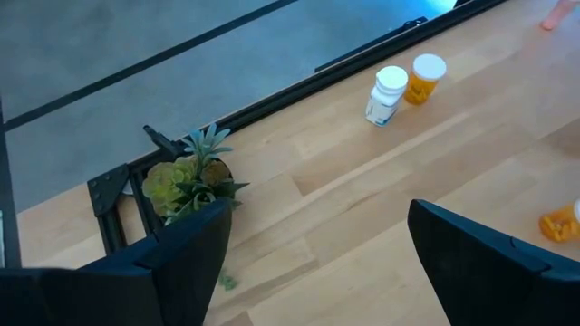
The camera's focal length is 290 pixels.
1. Which of the white cap located at x=430, y=66 and the potted plant located at x=186, y=182 is closer to the fingertips?
The potted plant.
2. fingertips to the orange bottle located at x=560, y=221, forward component along the gripper's axis only?
21.2 centimetres.
3. sideways move needed to align with the orange bottle located at x=560, y=221?
31.3 centimetres right.
4. Relative to my gripper, is the white bottle located at x=387, y=91 on the left or the right?
Right.
5. What distance along the pointing axis separates the jaws from the white bottle located at x=387, y=91?
30.5 centimetres.
